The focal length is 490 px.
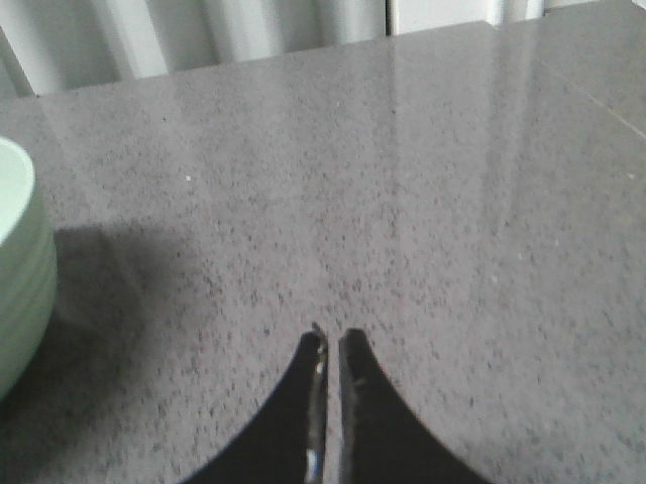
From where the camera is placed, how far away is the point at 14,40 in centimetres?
55.4

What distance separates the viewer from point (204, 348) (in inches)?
10.31

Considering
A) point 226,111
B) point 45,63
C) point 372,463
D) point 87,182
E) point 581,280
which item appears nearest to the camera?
point 372,463

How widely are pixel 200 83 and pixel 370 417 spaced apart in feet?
1.77

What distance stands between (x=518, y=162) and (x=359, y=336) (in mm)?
300

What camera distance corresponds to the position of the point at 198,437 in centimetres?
22.3

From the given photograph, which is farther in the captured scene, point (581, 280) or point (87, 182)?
point (87, 182)

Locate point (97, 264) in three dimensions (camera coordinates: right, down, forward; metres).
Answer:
(-0.151, 0.022, 0.327)

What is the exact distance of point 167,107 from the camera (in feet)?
1.69

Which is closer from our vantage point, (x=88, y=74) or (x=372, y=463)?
(x=372, y=463)

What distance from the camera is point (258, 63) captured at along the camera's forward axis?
590 millimetres

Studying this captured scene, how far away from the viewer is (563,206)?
32.0cm

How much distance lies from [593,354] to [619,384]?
17 millimetres

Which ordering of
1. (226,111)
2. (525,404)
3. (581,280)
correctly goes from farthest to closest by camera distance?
(226,111) → (581,280) → (525,404)

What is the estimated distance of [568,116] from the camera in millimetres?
407

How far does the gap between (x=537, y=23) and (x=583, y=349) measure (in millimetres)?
474

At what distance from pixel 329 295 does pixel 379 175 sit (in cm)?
12.6

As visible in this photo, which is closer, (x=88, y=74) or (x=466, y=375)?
(x=466, y=375)

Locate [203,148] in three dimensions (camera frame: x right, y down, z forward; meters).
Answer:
(-0.109, -0.073, 0.437)

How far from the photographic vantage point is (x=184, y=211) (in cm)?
36.5

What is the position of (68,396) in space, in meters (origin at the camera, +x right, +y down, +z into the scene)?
(-0.128, 0.082, 0.247)

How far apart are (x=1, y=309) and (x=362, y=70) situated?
431mm

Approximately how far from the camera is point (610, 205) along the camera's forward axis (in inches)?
12.42
